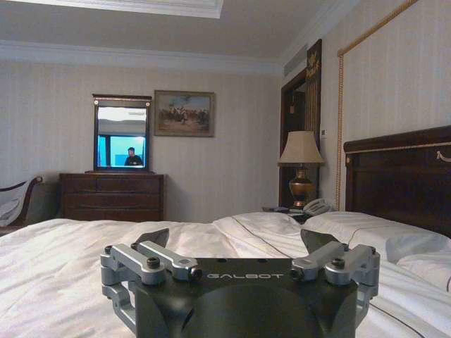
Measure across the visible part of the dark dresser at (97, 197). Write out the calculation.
True size: about 112.4 cm
Edges: (61, 197), (163, 197)
Apparent size = 163 - 61 = 102 px
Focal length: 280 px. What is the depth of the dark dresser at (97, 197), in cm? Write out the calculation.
Distance from the camera = focal length * true size / apparent size = 280 * 112.4 / 102 = 308.5 cm
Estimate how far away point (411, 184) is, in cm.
152.3
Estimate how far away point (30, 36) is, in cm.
321.5
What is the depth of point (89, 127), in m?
3.57
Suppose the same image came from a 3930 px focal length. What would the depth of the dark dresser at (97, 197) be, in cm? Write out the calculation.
Distance from the camera = focal length * true size / apparent size = 3930 * 112.4 / 102 = 4330.7 cm
